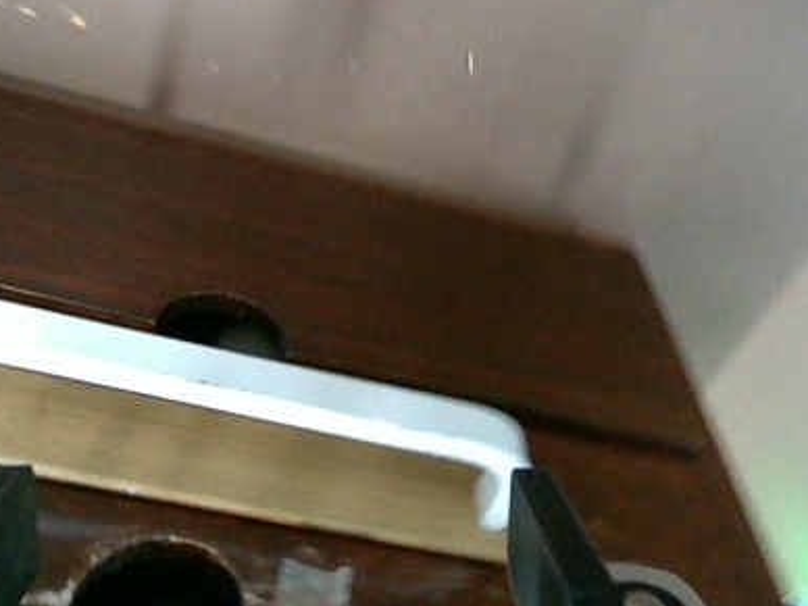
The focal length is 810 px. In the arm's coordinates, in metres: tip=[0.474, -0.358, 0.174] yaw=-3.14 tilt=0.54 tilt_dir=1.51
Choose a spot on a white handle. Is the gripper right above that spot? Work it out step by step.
White handle: pixel (194, 386)
Spot straight below the gripper: (284, 374)
Error right in the image ≈ -0.020 m
Error up in the image ≈ 0.000 m
Image right, in the arm's axes = (cos(yaw), sin(yaw)) = (cos(-3.14), sin(-3.14)) = (-1.000, -0.002)
Image up, in the arm's axes = (-sin(yaw), cos(yaw)) = (0.002, -1.000)
Move = error right · image right + error up · image up = -0.020 · (-1.000, -0.002) + 0.000 · (0.002, -1.000) = (0.020, 0.000) m
Target = tip + move = (0.474, -0.358) + (0.020, 0.000) = (0.494, -0.358) m
Length of the move = √(0.020² + 0.000²) = 0.02000 m
Lined up (within 0.02 m)? 0.02000 ≥ 0.02, so no
